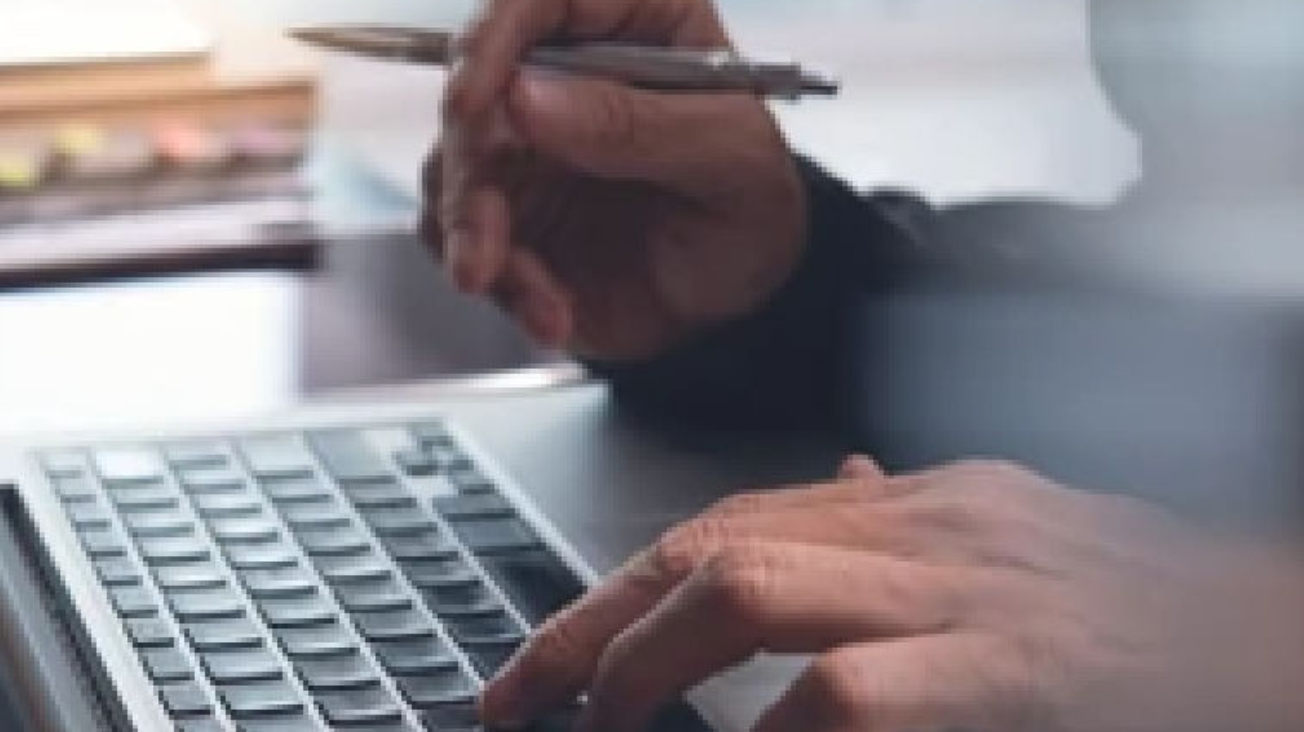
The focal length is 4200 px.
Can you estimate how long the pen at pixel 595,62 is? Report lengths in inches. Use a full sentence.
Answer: At full length, the pen at pixel 595,62 measures close to 5.3 inches.
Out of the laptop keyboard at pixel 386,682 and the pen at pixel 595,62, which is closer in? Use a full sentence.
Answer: Out of the laptop keyboard at pixel 386,682 and the pen at pixel 595,62, closest to the camera is the laptop keyboard.
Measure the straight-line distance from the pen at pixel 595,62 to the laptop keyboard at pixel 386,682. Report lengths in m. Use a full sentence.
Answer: The distance of the pen at pixel 595,62 from the laptop keyboard at pixel 386,682 is about 0.257 metres.
